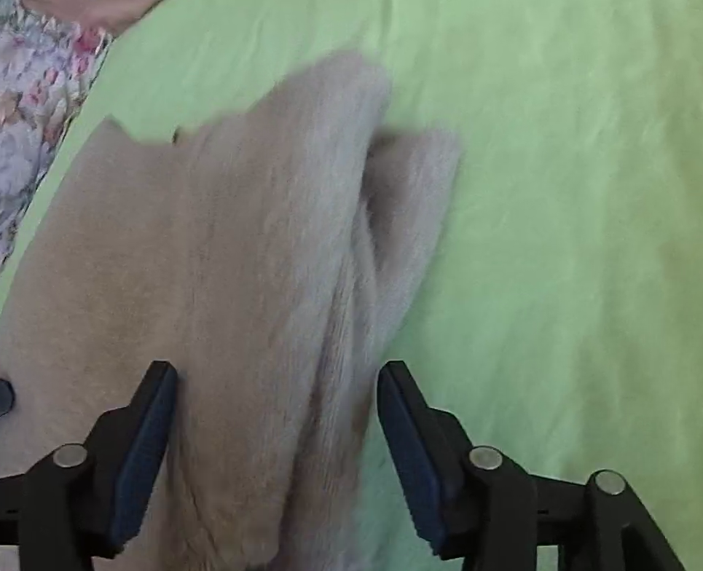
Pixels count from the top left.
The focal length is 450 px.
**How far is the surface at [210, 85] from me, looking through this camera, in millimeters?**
roughly 302 mm

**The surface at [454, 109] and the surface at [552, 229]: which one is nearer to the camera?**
the surface at [552, 229]

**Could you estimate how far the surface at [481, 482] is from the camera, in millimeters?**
roughly 75 mm

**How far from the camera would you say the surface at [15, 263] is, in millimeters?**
roughly 438 mm

